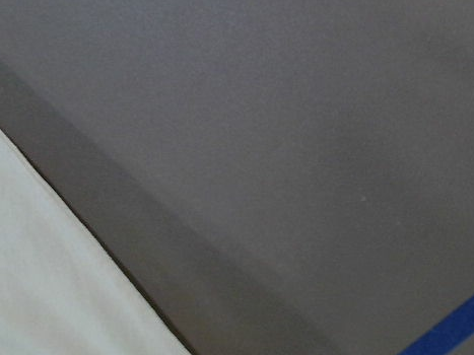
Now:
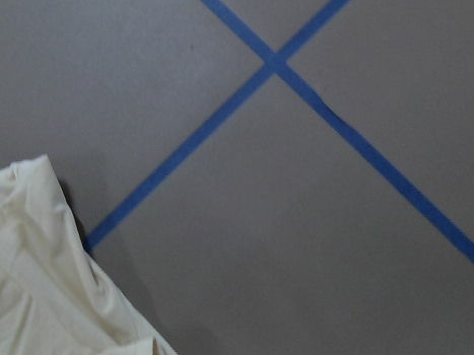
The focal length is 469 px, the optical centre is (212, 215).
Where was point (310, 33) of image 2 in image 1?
out of view
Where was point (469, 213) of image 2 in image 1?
out of view
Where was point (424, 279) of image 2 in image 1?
out of view
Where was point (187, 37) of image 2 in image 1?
out of view
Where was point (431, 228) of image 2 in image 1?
out of view
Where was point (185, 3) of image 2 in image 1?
out of view
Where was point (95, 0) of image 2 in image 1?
out of view
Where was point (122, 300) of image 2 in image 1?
out of view
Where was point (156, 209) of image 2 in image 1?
out of view
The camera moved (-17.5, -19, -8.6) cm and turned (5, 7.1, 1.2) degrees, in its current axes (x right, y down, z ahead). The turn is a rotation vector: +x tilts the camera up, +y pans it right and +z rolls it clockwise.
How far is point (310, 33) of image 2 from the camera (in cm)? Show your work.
Same point in image 1: out of view, so can't triangulate
Depth ≈ 33.1 cm
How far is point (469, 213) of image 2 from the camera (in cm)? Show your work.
Same point in image 1: out of view, so can't triangulate
Depth ≈ 30.3 cm
